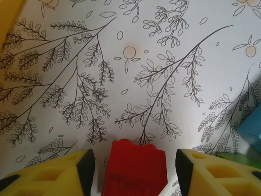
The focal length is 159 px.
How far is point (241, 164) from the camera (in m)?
0.069
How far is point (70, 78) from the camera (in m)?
0.111
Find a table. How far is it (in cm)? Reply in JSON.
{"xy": [163, 61], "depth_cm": 11.4}
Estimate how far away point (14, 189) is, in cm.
5.5
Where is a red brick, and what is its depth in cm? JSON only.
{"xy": [134, 176], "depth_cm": 8.0}
